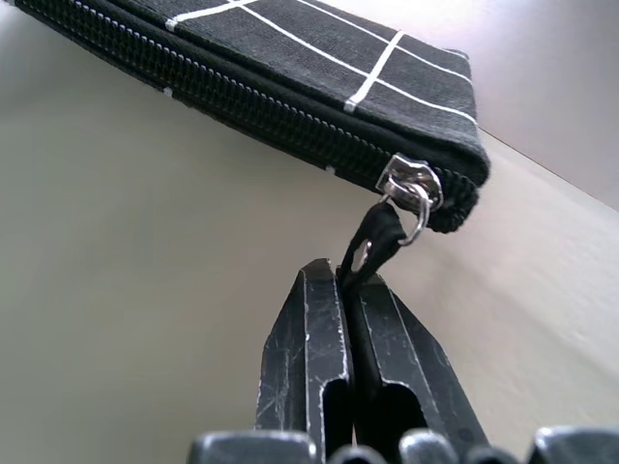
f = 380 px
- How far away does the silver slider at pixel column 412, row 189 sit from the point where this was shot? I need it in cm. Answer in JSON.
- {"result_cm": 7.8}
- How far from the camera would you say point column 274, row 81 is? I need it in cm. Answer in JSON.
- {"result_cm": 8.9}
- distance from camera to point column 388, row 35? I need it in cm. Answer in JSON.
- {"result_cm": 15.0}
